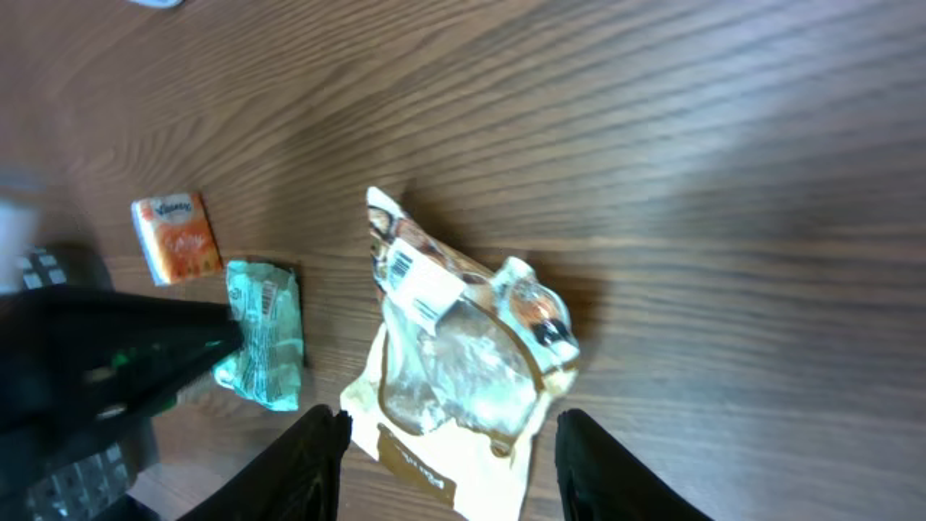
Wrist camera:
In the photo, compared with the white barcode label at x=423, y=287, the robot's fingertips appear lower.
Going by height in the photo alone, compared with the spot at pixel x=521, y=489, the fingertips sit higher.
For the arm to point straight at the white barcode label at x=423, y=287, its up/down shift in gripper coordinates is 6 centimeters down.
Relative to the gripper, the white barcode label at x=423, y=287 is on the left.
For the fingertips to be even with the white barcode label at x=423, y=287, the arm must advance 17 centimeters.
